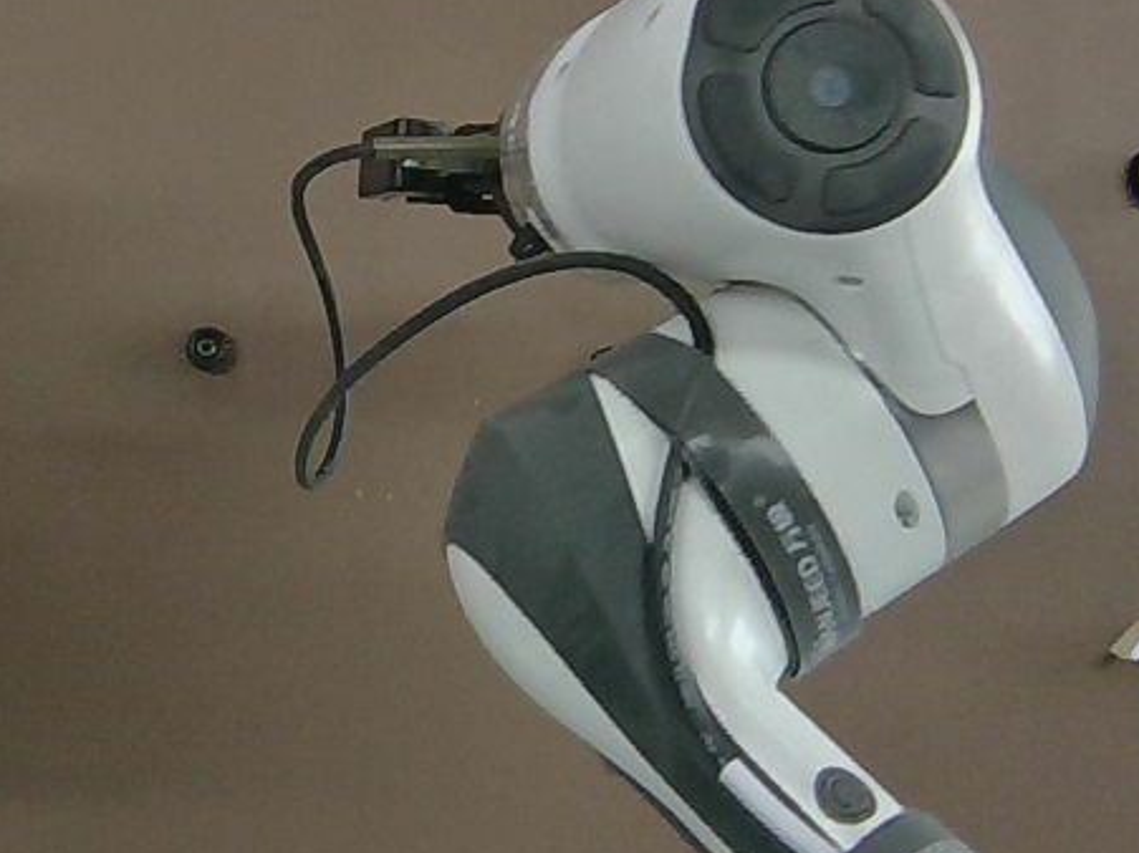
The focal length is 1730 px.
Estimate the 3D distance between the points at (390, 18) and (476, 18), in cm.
4.5
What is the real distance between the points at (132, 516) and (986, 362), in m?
0.506
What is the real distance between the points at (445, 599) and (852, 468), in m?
0.437
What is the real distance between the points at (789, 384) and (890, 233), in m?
0.053
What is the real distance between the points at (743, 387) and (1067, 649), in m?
0.508
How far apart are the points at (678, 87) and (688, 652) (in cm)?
14.0
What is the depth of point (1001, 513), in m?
0.465
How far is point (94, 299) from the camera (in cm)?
88.2
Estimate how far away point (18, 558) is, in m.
0.858
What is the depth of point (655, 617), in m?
0.433
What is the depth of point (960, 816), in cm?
84.9
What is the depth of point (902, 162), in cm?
41.0
